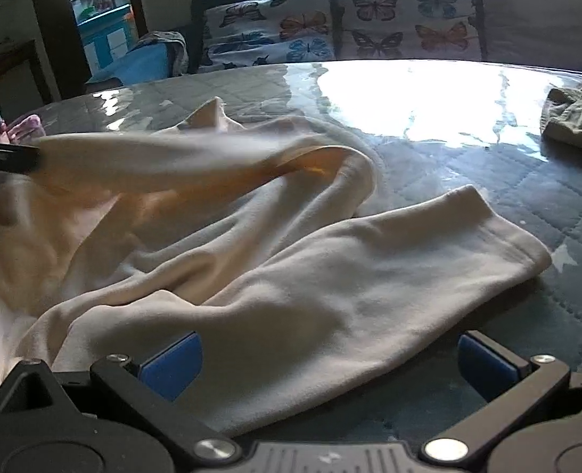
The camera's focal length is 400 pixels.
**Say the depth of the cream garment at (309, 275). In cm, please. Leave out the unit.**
19.0

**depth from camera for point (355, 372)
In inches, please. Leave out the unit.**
6.3

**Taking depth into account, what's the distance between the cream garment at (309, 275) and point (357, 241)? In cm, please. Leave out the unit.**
3.7

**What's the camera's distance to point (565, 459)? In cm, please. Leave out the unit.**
4.4

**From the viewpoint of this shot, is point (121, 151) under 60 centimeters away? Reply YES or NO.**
YES.

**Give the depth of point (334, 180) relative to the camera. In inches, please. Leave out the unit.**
9.7

